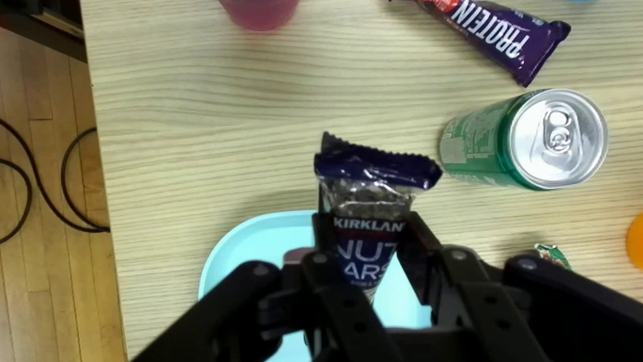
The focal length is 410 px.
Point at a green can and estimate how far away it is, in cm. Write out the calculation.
Pixel: (521, 138)
Opposite edges: (514, 97), (533, 189)
Span in the image = sqrt((533 - 514)^2 + (189 - 97)^2) = 94 px
Physical span: about 5.2 cm
Depth = focal length * physical span / span in the image = 410 * 5.2 / 94 = 22.7 cm
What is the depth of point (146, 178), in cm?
32.1
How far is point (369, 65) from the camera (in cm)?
31.7
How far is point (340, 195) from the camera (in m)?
0.155
